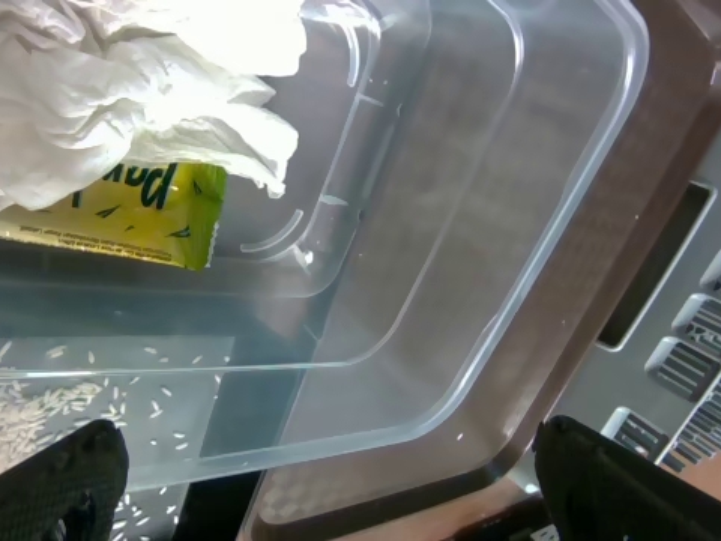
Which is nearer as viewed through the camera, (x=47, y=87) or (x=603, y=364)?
(x=47, y=87)

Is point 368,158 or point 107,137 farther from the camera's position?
point 368,158

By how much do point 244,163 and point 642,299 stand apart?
1.232 feet

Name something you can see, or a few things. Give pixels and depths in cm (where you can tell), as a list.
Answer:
- clear tub (488, 226)
- crumpled tissue (113, 90): 11.8 cm
- snack wrapper (128, 211): 14.5 cm

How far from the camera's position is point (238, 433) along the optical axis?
10.17 inches

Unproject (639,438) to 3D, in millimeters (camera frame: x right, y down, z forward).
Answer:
(226, 137, 410)

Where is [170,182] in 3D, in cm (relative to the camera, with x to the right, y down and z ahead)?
(-5.9, -2.7, 14.7)

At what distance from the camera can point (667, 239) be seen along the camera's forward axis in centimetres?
40.6

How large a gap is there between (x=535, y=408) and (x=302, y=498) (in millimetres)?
243

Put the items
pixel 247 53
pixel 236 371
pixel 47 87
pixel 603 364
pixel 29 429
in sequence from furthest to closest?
pixel 603 364, pixel 236 371, pixel 29 429, pixel 247 53, pixel 47 87

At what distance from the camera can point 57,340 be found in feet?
0.58

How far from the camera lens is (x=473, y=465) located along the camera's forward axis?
45.7 centimetres

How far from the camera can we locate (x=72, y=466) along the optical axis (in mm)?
77

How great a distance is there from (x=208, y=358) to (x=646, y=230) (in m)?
0.36

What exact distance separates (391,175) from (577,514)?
0.579 feet

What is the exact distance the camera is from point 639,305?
0.41 metres

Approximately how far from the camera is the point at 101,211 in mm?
141

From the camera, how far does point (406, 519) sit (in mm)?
414
